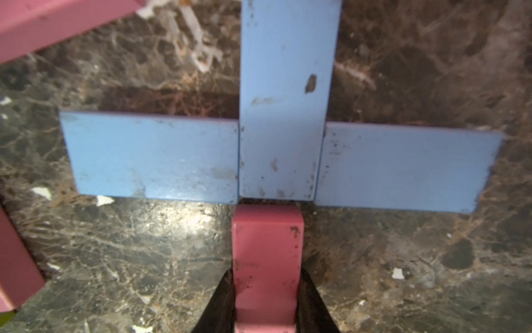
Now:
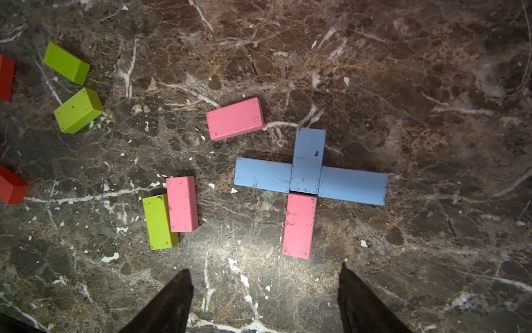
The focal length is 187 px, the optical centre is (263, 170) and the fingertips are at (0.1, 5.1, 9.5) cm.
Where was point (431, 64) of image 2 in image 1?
out of view
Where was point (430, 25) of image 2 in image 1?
out of view
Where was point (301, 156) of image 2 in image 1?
[264, 96]
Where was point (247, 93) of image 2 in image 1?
out of view
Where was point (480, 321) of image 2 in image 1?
out of view
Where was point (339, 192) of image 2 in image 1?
[366, 191]
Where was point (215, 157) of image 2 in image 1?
[22, 115]
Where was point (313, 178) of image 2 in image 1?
[301, 158]
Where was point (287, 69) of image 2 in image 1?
out of view
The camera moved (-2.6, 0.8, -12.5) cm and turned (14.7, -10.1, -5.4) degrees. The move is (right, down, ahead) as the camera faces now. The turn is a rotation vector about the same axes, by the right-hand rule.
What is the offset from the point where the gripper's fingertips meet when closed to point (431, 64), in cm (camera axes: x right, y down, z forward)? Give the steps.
Match in image 1: out of view, so can't triangulate
Estimated depth ≈ 17.4 cm
Right of the camera ≈ 15.7 cm
Down from the camera ≈ -9.3 cm
Offset = (right, down, depth) - fingertips = (15.7, -9.3, 17.4) - (0.1, 5.1, 9.5) = (15.6, -14.4, 7.9) cm
Between the fingers? no
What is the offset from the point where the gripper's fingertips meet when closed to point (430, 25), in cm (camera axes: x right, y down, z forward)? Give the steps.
Match in image 1: out of view, so can't triangulate
Estimated depth ≈ 17.3 cm
Right of the camera ≈ 15.5 cm
Down from the camera ≈ -12.6 cm
Offset = (right, down, depth) - fingertips = (15.5, -12.6, 17.3) - (0.1, 5.1, 9.5) = (15.4, -17.7, 7.8) cm
Between the fingers? no
